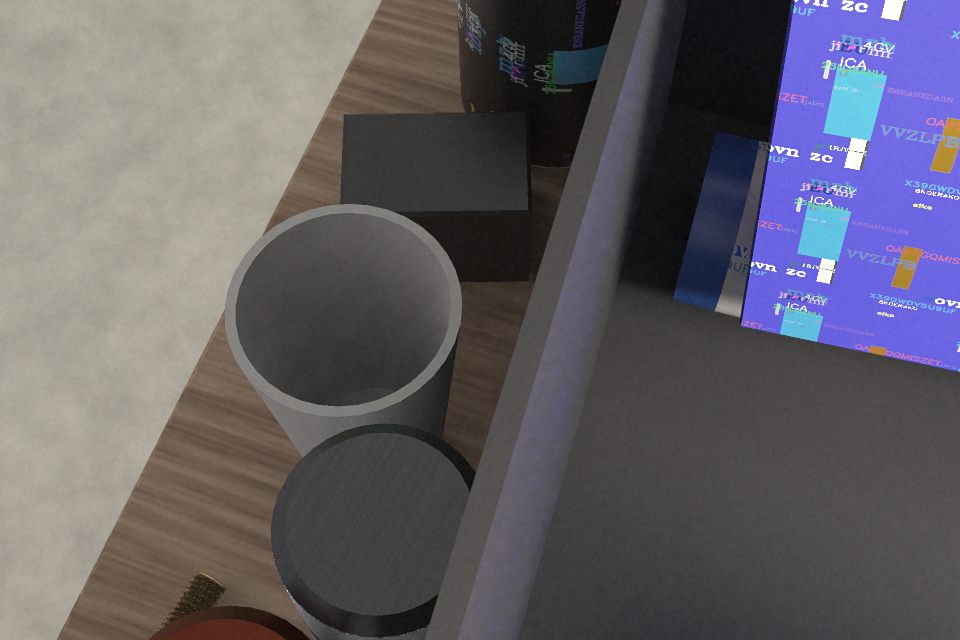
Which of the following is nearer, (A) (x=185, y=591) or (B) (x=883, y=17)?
(B) (x=883, y=17)

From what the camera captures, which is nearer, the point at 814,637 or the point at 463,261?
the point at 814,637

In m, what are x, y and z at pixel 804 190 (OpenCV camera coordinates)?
(0.084, -0.034, 0.347)

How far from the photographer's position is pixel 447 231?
460mm

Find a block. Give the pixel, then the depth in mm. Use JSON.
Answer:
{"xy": [449, 183], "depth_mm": 455}

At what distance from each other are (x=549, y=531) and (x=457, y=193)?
119 mm

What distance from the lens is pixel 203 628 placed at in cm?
30.6

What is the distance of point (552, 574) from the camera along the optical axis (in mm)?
444

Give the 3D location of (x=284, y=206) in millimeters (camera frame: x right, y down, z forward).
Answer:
(-75, -43, 511)

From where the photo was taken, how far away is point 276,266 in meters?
0.389

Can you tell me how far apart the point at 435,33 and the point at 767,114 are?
138 mm

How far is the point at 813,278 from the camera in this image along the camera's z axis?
0.379 metres

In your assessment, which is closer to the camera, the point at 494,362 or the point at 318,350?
the point at 318,350

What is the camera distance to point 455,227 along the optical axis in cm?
45.8

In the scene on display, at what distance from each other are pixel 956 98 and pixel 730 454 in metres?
0.187

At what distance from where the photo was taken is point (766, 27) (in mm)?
471

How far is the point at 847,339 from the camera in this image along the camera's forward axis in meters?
0.401

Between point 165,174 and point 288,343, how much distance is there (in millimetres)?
1087

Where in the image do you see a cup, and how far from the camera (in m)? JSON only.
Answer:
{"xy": [346, 322], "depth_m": 0.433}
